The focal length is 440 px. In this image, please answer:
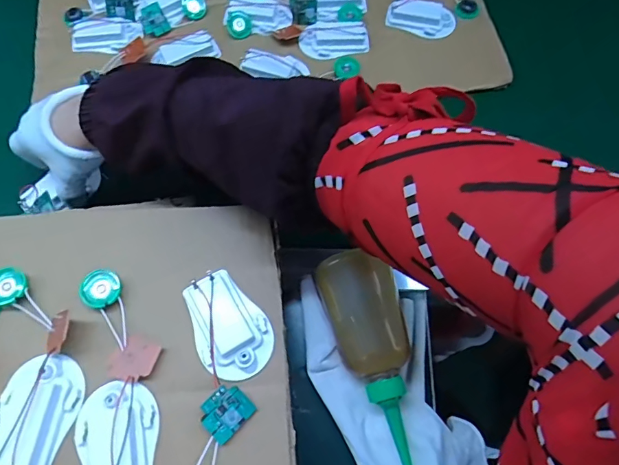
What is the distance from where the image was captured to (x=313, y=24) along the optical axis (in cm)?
51.4

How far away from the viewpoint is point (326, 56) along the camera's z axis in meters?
0.500

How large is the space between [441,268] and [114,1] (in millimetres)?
503

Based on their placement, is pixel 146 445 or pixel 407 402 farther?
pixel 407 402

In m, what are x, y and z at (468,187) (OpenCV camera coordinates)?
(0.075, -0.021, 0.206)

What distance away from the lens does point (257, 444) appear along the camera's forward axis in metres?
0.294

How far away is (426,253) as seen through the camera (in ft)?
0.725

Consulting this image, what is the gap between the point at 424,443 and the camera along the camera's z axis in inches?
13.08

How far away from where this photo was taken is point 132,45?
491mm

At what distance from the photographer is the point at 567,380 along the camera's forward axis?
168 mm

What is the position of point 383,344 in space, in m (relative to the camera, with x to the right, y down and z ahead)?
(0.057, 0.087, 0.339)

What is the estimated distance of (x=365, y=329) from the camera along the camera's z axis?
343mm

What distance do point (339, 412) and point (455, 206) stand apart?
21.8cm

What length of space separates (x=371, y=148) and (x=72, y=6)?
492mm

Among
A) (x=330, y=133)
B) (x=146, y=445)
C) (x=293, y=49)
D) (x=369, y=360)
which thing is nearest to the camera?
(x=330, y=133)

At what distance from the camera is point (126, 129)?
324mm

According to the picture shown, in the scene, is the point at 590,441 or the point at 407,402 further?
the point at 407,402

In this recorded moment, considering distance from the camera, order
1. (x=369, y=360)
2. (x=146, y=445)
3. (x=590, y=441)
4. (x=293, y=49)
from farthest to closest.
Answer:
1. (x=293, y=49)
2. (x=369, y=360)
3. (x=146, y=445)
4. (x=590, y=441)

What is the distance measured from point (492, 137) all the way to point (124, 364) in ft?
0.902

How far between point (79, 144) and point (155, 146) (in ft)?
0.332

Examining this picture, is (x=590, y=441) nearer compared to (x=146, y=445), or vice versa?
(x=590, y=441)

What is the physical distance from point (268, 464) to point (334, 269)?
151mm

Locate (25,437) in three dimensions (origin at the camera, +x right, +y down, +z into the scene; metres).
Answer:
(-0.180, 0.130, 0.279)
